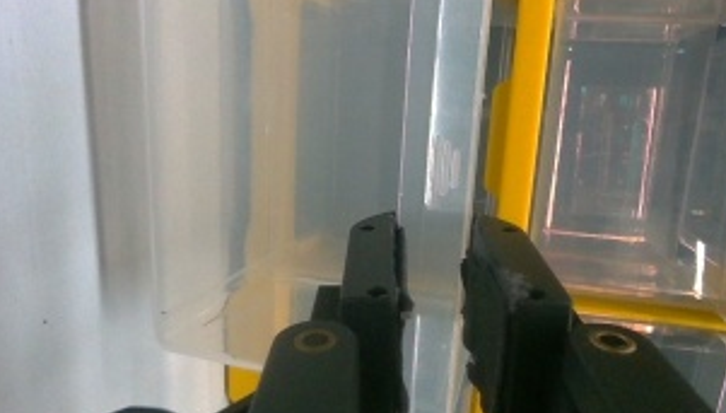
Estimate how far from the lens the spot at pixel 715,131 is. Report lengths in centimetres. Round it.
About 18 cm from the camera.
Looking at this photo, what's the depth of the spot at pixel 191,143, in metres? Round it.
The spot at pixel 191,143 sits about 0.18 m away.
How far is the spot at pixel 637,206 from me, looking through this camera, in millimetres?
Depth: 189 mm.
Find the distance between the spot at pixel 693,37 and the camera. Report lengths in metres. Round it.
Roughly 0.18 m.
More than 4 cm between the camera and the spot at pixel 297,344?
Yes
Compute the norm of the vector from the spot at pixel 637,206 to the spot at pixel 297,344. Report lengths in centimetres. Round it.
Best guess: 16 cm.
